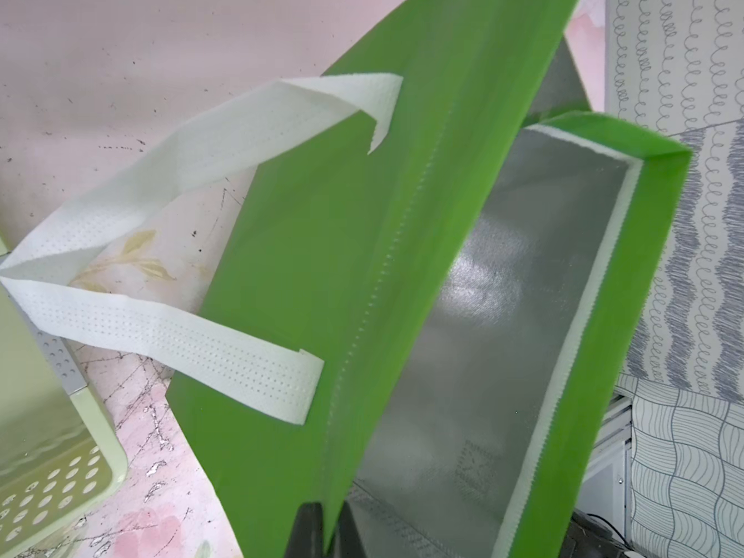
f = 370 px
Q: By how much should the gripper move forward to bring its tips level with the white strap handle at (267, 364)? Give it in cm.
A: 4 centimetres
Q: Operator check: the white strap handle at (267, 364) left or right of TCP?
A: Left
